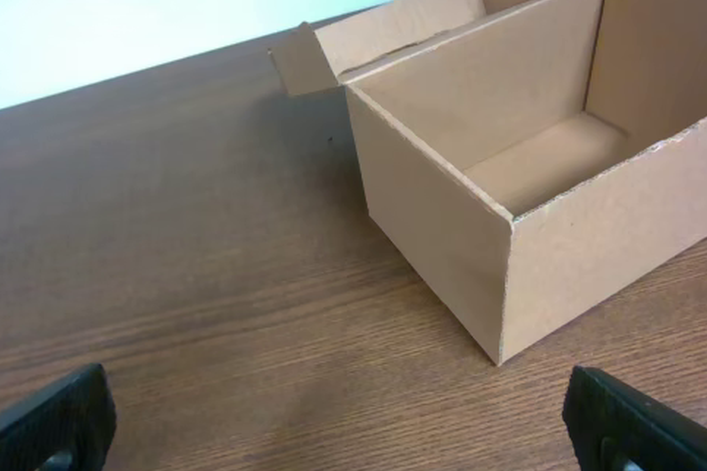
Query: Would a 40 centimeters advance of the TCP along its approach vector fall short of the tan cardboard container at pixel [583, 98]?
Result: Nope.
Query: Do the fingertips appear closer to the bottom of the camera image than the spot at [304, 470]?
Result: Nope.
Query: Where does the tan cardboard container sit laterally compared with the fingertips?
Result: Right: 18.1 centimeters.
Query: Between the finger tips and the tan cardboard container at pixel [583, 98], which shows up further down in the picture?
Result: The finger tips.
